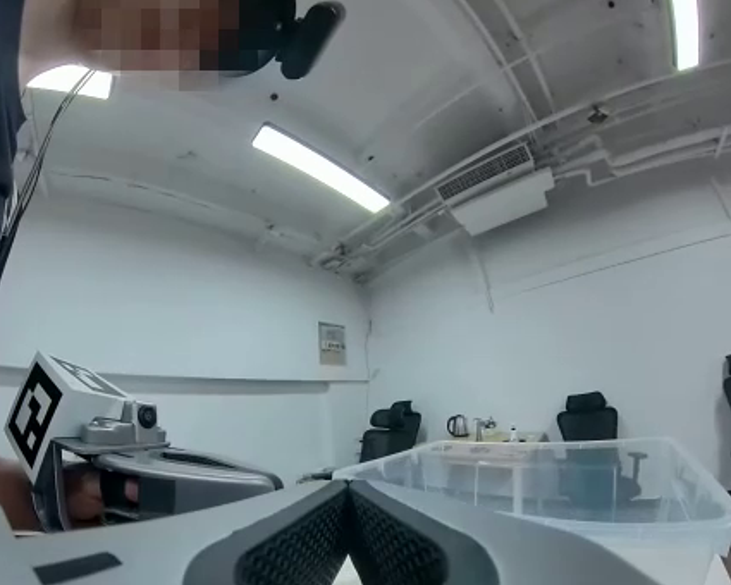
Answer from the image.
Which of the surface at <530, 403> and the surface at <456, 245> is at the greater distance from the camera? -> the surface at <456, 245>
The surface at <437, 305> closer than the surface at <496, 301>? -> no
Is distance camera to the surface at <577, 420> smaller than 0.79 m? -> no
